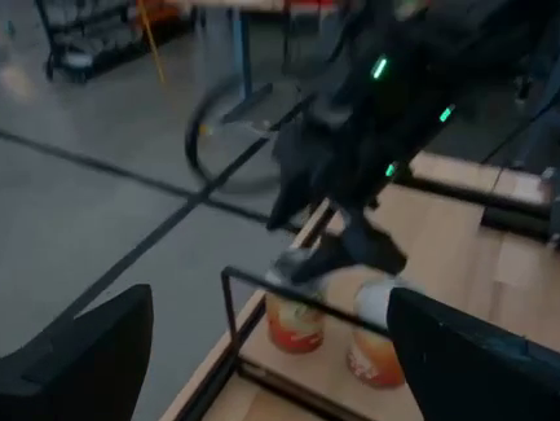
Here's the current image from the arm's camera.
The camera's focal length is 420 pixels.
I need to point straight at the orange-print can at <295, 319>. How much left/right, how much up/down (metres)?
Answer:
0.043 metres right, then 0.166 metres down
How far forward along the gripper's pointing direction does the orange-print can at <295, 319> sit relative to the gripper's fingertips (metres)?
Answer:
0.273 metres
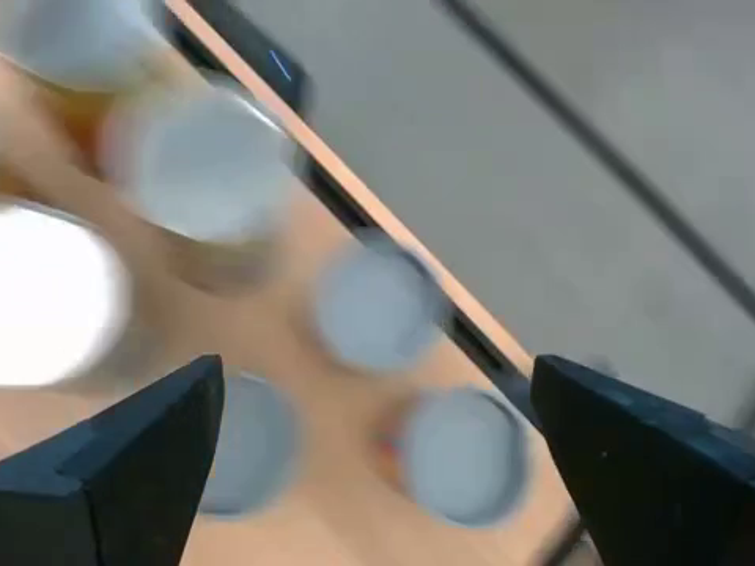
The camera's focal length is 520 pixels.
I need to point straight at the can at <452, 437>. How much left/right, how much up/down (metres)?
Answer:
0.041 metres right, then 0.091 metres down
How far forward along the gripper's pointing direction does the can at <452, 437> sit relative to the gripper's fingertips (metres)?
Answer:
0.100 metres
